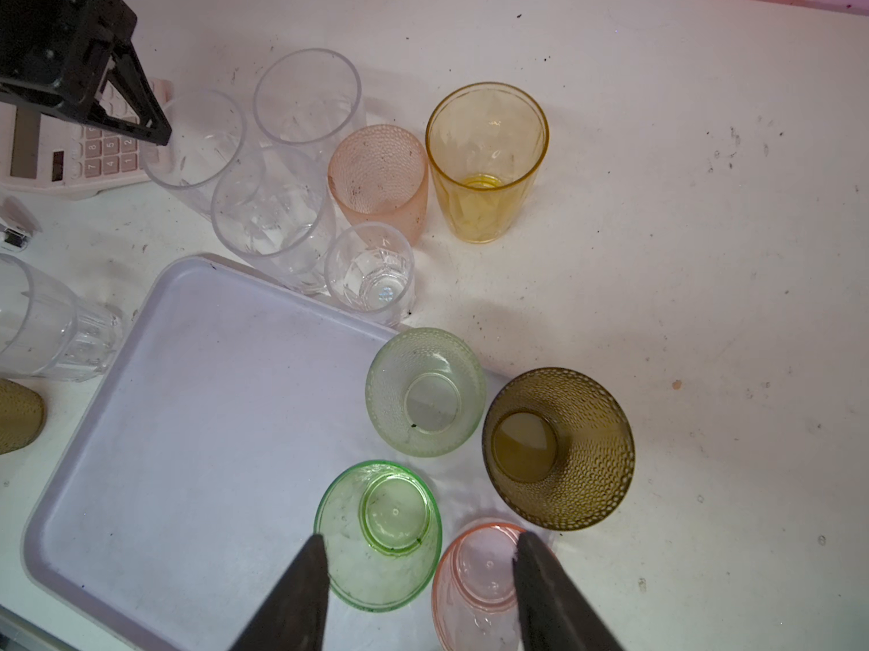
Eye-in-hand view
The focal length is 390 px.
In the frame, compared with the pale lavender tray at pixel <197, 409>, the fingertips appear lower.
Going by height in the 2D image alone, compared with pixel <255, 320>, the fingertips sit lower.
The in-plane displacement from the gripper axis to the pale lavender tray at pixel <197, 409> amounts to 18.0cm to the left and 11.1cm down.
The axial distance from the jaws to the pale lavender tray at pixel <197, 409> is 20.5cm.
